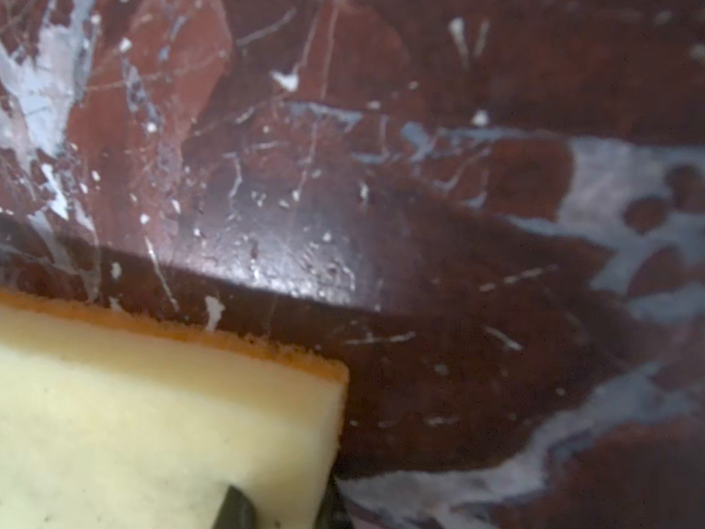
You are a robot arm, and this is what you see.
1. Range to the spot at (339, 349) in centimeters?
Around 8.5cm
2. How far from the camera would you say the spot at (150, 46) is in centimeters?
Around 7.2cm
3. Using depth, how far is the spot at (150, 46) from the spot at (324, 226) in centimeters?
Around 4.6cm
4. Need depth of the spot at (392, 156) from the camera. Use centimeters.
Around 7.0cm
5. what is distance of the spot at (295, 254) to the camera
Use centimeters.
Around 8.0cm
